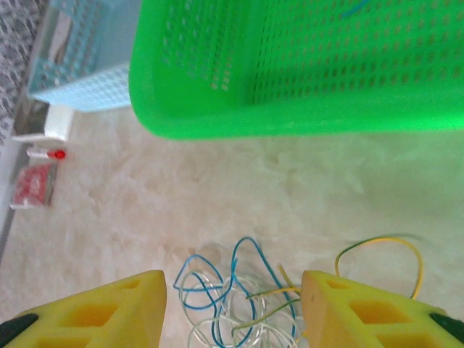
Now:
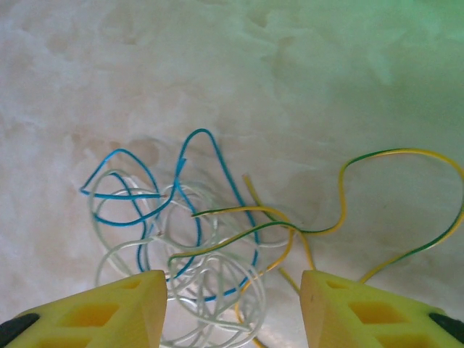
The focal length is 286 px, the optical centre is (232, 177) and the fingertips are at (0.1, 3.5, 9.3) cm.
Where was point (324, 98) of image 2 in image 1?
[322, 207]
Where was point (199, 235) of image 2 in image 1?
[253, 313]
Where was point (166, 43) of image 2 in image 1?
[218, 179]
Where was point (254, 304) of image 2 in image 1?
out of view
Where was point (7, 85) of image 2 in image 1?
[122, 214]
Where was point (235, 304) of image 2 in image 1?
out of view
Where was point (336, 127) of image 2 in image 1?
[333, 226]
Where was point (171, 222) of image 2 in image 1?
[234, 304]
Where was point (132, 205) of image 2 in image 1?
[206, 294]
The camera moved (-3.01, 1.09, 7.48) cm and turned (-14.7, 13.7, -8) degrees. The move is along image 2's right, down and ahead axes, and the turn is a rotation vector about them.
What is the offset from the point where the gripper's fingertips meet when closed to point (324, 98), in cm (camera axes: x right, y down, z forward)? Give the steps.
Match in image 1: (322, 207)
Lens distortion: small
Corrected for the turn = (322, 207) rotated by (14.7, -13.7, 8) degrees = (251, 140)
Shift in x = 251 - 324 = -73 px
Pixels from centre = 251 - 232 = 19 px
Depth = (focal length * move right - pixels from centre * move ahead) / shift = (286 * (-3.01) - 19 * 7.48) / (-73) = (-860.86 - 142.12) / (-73) = -1002.98 / (-73) = 13.7 cm
Right of the camera = (x - centre x) * depth / focal length = (324 - 232) * 13.7 / 286 = 4.4 cm
Down from the camera = (y - centre y) * depth / focal length = (98 - 177) * 13.7 / 286 = -3.8 cm
Offset = (right, down, depth) - fingertips = (4.4, -3.8, 13.7) - (0.1, 3.5, 9.3) = (4.3, -7.3, 4.4) cm
Between the fingers? no
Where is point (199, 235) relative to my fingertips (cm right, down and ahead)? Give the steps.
Match in image 1: (253, 313)
Lens distortion: small
Corrected for the turn = (253, 313) rotated by (14.7, -13.7, 8) degrees = (172, 230)
Shift in x = 172 - 199 = -27 px
Pixels from centre = 172 - 232 = -60 px
Depth = (focal length * move right - pixels from centre * move ahead) / shift = (286 * (-3.01) - (-60) * 7.48) / (-27) = (-860.86 - (-448.8)) / (-27) = -412.06 / (-27) = 15.3 cm
Right of the camera = (x - centre x) * depth / focal length = (199 - 232) * 15.3 / 286 = -1.8 cm
Down from the camera = (y - centre y) * depth / focal length = (235 - 177) * 15.3 / 286 = 3.1 cm
Offset = (right, down, depth) - fingertips = (-1.8, 3.1, 15.3) - (0.1, 3.5, 9.3) = (-1.9, -0.4, 6.0) cm
Between the fingers? no
